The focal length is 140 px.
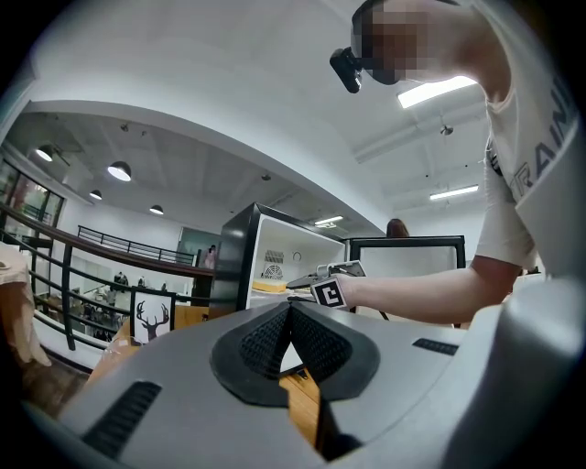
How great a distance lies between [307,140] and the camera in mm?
1774

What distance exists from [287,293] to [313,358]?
311 mm

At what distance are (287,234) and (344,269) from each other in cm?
20.0

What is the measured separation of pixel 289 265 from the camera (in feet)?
2.00

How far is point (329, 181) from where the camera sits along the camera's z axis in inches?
75.90

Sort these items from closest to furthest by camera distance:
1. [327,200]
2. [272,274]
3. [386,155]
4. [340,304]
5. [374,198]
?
[340,304] → [272,274] → [327,200] → [386,155] → [374,198]

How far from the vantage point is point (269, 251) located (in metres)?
0.55

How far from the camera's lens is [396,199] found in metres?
3.56

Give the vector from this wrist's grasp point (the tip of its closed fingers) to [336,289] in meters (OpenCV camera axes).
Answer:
(0.073, 0.043, 0.114)

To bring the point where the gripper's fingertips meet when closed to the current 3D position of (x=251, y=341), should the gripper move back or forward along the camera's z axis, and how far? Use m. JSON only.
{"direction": "back", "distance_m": 0.047}

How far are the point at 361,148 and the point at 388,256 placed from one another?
3.00 m

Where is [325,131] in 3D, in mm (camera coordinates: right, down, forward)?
(629, -1827, 2072)

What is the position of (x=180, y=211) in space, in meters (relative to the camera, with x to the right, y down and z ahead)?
(-4.004, -0.865, 4.281)

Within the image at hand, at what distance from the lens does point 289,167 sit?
1.48m

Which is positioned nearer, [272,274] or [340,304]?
[340,304]

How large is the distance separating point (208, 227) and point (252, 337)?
5828mm

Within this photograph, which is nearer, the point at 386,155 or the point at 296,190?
the point at 386,155

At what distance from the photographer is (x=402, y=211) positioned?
387.7 centimetres

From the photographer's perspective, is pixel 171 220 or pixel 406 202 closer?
pixel 406 202

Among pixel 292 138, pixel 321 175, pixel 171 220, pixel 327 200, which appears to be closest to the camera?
pixel 292 138

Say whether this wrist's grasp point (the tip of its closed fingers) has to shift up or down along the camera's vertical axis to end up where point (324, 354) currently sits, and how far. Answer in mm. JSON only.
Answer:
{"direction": "down", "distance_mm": 18}

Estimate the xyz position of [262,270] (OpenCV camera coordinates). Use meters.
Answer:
(-0.107, 0.140, 0.521)

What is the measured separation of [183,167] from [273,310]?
3.84 meters

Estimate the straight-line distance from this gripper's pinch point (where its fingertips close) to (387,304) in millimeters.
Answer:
183

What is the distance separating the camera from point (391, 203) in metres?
3.78

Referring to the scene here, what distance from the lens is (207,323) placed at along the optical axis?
0.07 m

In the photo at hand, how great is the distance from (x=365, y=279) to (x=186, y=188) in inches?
185.04
